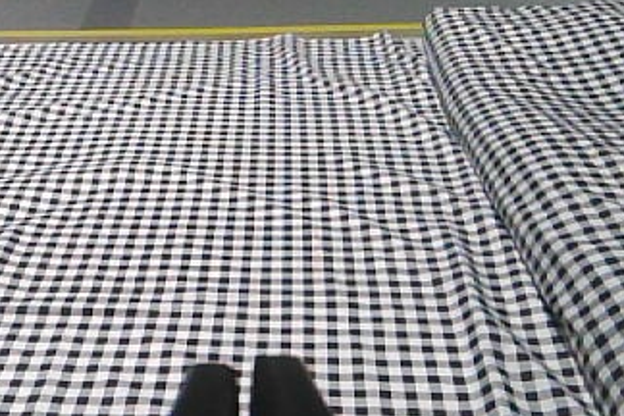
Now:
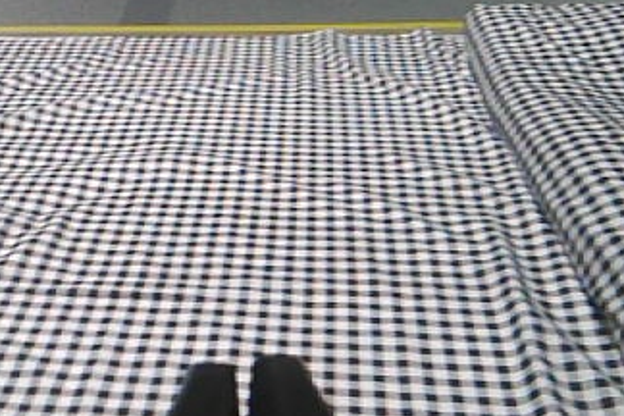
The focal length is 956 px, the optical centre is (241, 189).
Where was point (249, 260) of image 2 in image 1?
[204, 272]
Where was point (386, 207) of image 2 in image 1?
[343, 214]
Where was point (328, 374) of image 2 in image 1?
hidden
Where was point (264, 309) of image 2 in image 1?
[219, 322]
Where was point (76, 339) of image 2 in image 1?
[24, 359]
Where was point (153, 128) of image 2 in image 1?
[108, 136]
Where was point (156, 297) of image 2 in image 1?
[109, 313]
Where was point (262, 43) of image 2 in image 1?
[221, 48]
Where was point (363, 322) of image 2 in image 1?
[319, 334]
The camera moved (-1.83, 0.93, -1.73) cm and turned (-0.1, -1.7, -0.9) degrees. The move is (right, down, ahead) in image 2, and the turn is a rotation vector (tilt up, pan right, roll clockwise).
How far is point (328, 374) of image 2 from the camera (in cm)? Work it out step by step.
Same point in image 1: hidden, so can't triangulate
Estimated depth ~ 80.3 cm
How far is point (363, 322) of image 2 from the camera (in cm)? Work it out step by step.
Same point in image 1: (319, 334)
Lens distortion: small
Without the rotation = (319, 334) rotated by (0.1, 1.7, 0.9) degrees = (345, 334)
Shift in x = 345 - 363 = -18 px
Pixels from centre = 345 - 241 = 104 px
Depth = (focal length * move right - pixels from centre * move ahead) / shift = (956 * (-1.83) - 104 * (-1.73)) / (-18) = (-1749.48 - (-179.92)) / (-18) = -1569.56 / (-18) = 87.2 cm
